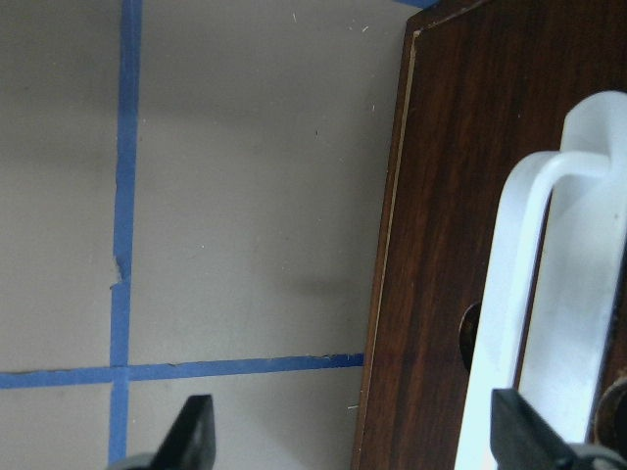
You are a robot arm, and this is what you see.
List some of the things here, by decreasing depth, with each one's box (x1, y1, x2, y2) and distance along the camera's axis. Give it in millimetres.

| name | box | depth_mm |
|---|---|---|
| brown wooden door | [353, 0, 627, 470] | 220 |
| white door handle | [456, 92, 627, 470] | 152 |

